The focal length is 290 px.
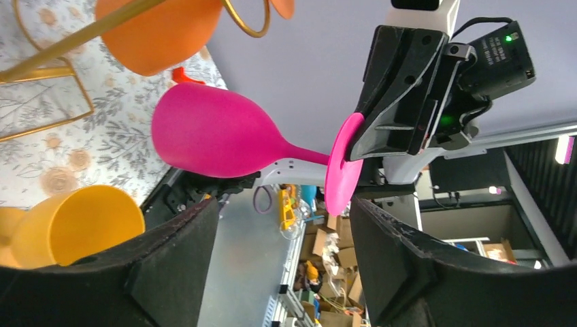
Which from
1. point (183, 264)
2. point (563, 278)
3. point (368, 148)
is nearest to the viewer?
point (563, 278)

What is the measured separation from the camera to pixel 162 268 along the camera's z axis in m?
0.080

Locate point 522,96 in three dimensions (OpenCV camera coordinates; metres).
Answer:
(0.550, -0.166, 0.683)

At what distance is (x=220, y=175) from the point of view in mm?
251

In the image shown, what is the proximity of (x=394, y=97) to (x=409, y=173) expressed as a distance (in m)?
0.330

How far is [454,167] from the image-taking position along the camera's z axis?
90.6 centimetres

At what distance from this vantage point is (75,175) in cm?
39.5

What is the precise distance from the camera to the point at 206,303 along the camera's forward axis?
22.82 inches

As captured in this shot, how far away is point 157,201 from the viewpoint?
0.512 meters

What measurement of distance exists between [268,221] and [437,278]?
0.838 meters

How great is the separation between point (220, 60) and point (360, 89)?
0.376m

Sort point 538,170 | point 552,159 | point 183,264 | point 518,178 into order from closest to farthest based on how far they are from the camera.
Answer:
point 183,264 < point 552,159 < point 538,170 < point 518,178

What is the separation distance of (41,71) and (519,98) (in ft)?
2.977

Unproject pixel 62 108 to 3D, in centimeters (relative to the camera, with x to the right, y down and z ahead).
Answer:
(-30.9, -7.9, 39.4)

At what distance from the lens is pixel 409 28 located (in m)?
0.240

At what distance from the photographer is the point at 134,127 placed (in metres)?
0.496

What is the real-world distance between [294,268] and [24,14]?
2.954 ft

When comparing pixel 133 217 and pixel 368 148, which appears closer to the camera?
pixel 368 148

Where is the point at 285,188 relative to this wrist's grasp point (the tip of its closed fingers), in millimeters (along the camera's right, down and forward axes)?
(-13, 55, 850)

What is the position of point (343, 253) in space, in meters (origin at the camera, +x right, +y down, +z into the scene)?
(0.618, 1.008, 3.388)

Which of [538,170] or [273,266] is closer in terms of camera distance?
[273,266]

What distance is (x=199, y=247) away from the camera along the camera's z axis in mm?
112

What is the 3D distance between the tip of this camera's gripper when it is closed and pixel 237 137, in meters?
0.095

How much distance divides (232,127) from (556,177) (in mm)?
4451

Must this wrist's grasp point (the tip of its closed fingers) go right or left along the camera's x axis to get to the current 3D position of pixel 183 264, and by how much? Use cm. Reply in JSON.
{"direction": "left", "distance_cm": 3.2}

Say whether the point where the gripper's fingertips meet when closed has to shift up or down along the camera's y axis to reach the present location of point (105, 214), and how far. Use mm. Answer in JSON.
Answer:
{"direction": "down", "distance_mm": 29}

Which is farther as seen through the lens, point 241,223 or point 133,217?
point 241,223
